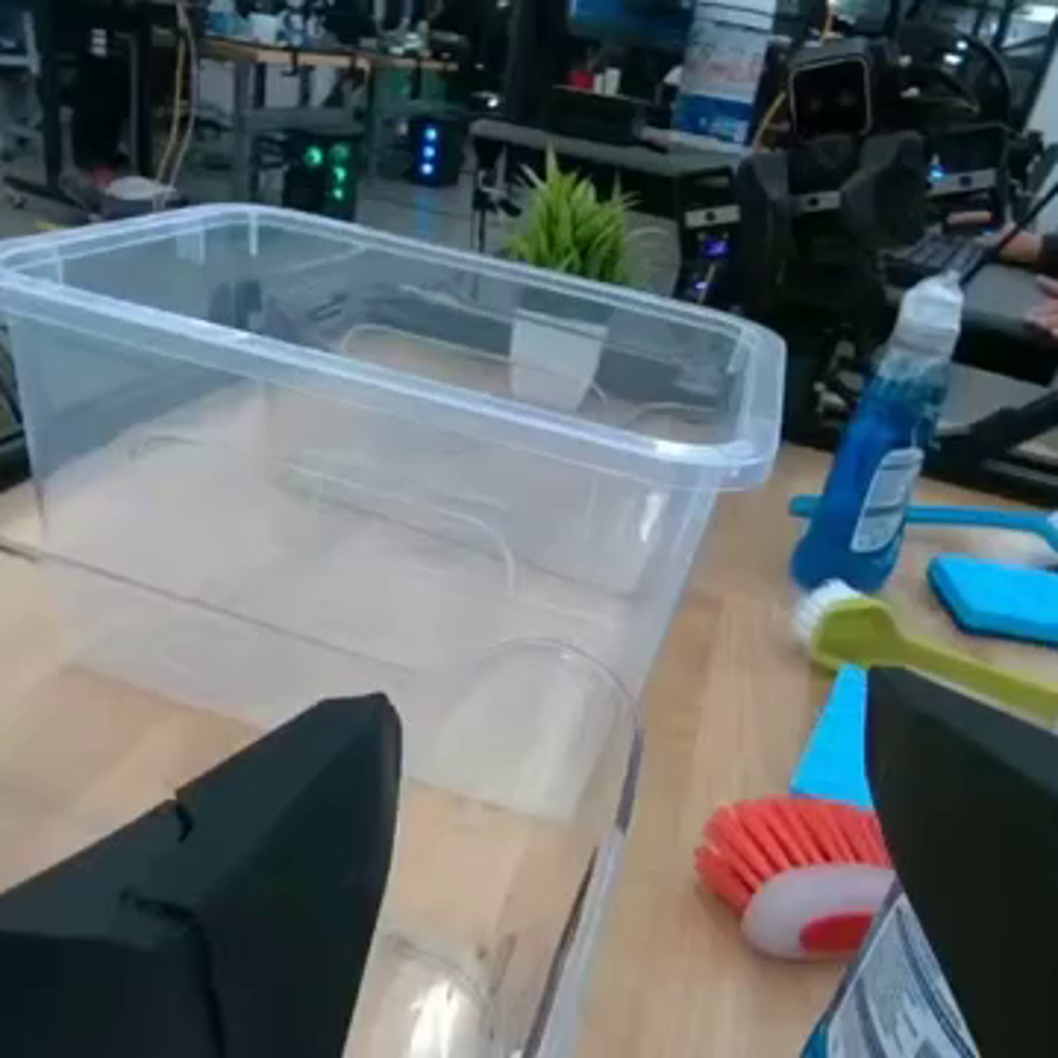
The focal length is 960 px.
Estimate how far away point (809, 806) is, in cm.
31.6
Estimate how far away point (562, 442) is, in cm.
24.6
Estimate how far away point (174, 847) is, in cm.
6.7
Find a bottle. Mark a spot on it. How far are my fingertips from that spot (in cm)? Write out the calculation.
Where the fingertips would meet: pixel (625, 705), depth ≈ 11.0 cm
Bottle: pixel (844, 553), depth ≈ 50.3 cm
Forward = object depth - fingertip depth = 50.3 - 11.0 = 39.3 cm
Right of the fingertips ≈ 15.2 cm
Down from the fingertips ≈ -1.1 cm
Distance = √(forward² + right² + down²) = √(39.3² + 15.2² + (-1.1)²) = 42.2 cm
